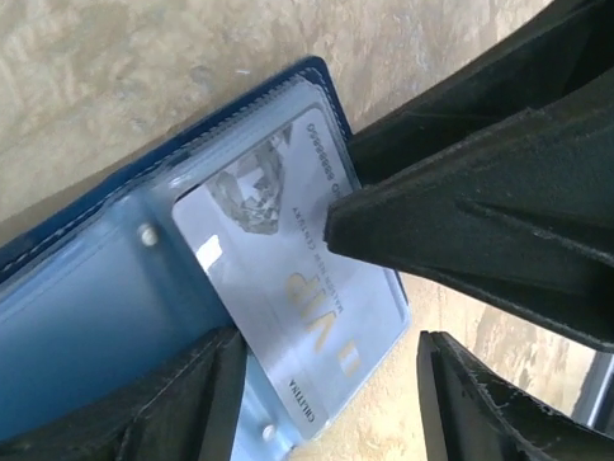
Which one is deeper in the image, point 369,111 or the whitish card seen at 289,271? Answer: Point 369,111
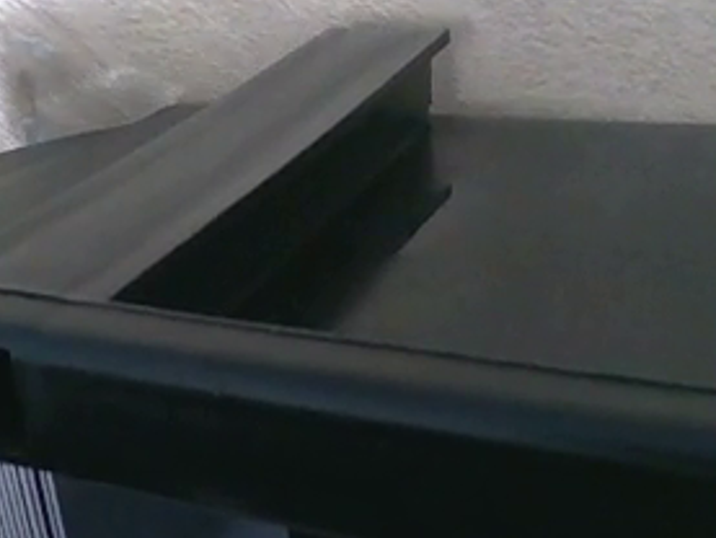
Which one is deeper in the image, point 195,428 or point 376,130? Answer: Point 376,130
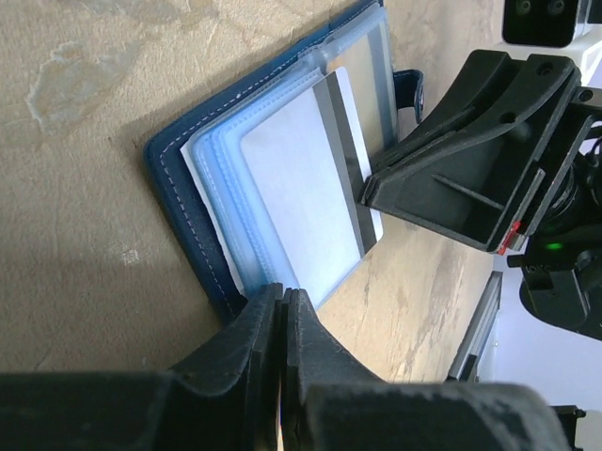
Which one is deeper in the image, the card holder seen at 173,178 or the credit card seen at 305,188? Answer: The credit card
